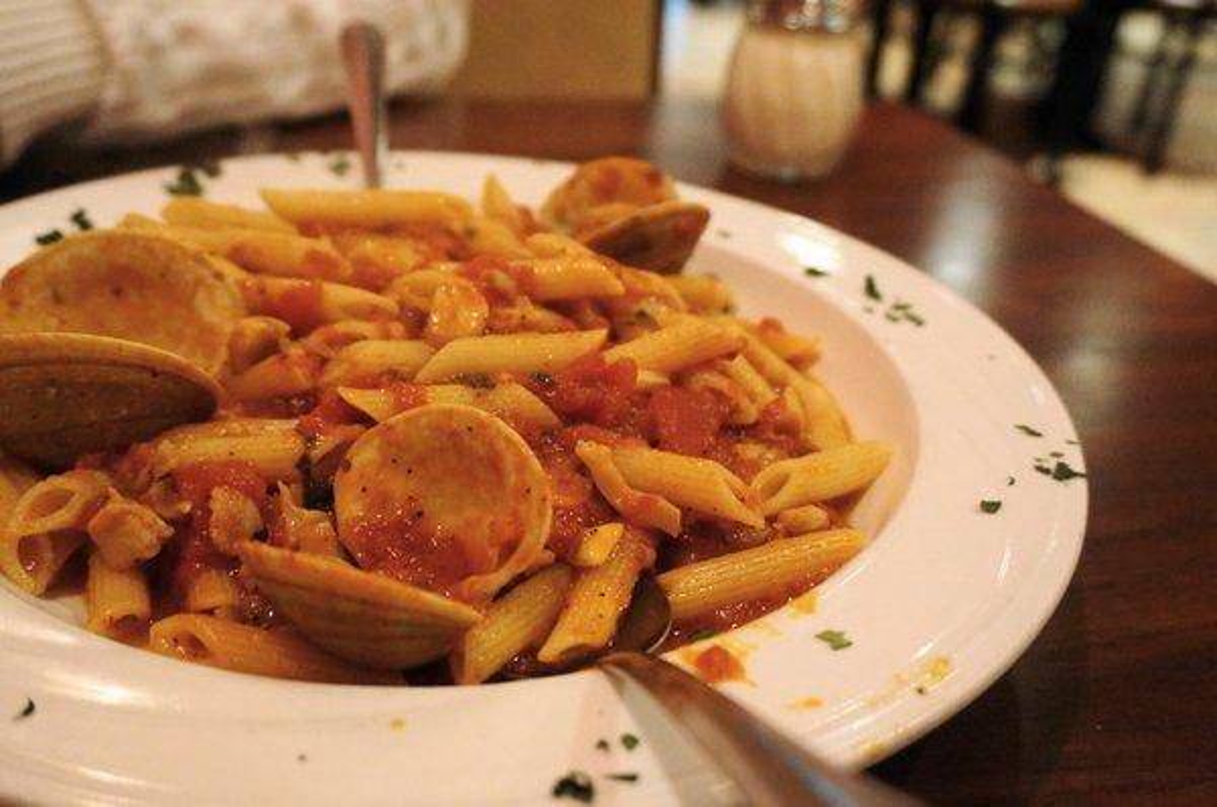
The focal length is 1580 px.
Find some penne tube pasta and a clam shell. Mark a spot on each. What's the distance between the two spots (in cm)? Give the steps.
Penne tube pasta: pixel (254, 651), depth ≈ 31.3 cm
Clam shell: pixel (358, 609), depth ≈ 28.4 cm
Gap across the image ≈ 2.8 cm
Depth gap = 31.3 − 28.4 = 2.9 cm
Distance = √(gap across the image² + depth gap²) = √(2.8² + 2.9²) = 4.0 cm
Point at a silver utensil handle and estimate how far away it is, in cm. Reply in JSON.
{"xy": [366, 96], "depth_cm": 50.2}
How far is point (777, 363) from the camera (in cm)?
42.9
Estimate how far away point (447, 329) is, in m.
0.386
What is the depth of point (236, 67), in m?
0.611
